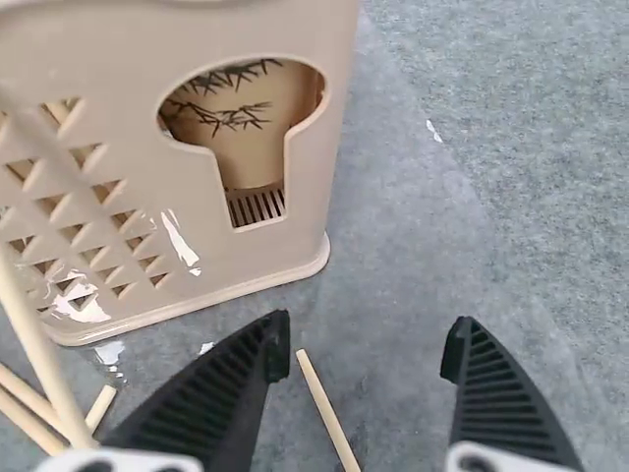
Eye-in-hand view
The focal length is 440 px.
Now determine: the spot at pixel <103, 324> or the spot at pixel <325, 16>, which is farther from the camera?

the spot at pixel <103, 324>

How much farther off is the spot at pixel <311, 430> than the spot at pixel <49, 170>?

about 2.8 in

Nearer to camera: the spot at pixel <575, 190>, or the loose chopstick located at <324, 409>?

the loose chopstick located at <324, 409>

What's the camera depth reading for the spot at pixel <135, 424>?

about 3.2 in

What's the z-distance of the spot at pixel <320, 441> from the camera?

about 7.6 in

